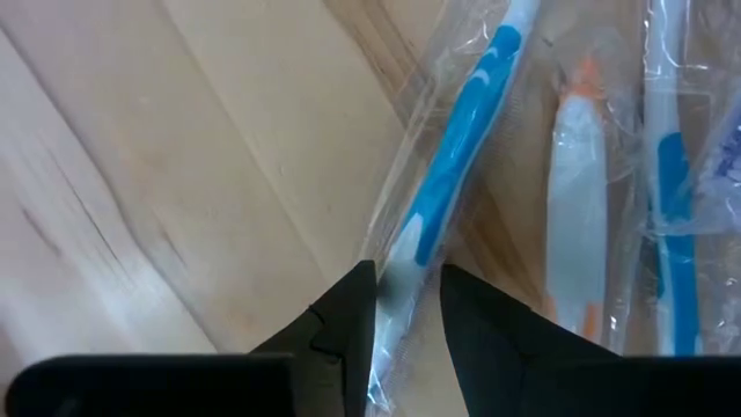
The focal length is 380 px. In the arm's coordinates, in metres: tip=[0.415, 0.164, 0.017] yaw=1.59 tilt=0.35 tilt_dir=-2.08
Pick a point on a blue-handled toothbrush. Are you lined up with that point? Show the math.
Blue-handled toothbrush: at (446, 198)
Spot straight below the gripper: (408, 277)
Error right in the image ≈ 0.011 m
Error up in the image ≈ 0.025 m
Image right, in the arm's axes = (cos(yaw), sin(yaw)) = (cos(1.59), sin(1.59)) = (-0.019, 1.000)
Image up, in the arm's axes = (-sin(yaw), cos(yaw)) = (-1.000, -0.019)
Move = error right × image right + error up × image up = 0.011 × (-0.019, 1.000) + 0.025 × (-1.000, -0.019) = (-0.025, 0.011) m
Goal = tip + move = (0.415, 0.164) + (-0.025, 0.011) = (0.390, 0.175) m
Length of the move = √((-0.025)² + 0.011²) = 0.027 m
Lined up (within 0.02 m)? 0.027 ≥ 0.02, so no
